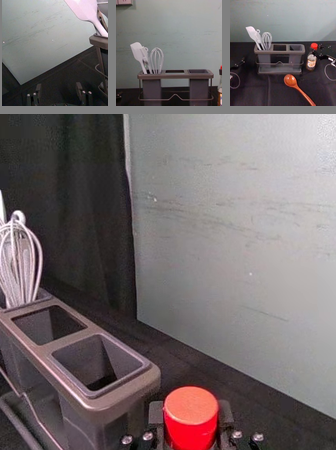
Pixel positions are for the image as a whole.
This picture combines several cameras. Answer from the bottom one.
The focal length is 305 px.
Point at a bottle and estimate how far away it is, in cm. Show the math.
Position in the image: (192, 417)
Opposite edges: (165, 431), (215, 433)
Size in the image = √((215 - 165)² + (433 - 431)²) = 50 px
Actual size ≈ 2.3 cm
Depth = focal length × actual size / size in the image = 305 × 2.3 / 50 = 14.0 cm
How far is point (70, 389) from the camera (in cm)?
19.3
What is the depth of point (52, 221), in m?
0.872
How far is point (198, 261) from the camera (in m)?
0.831
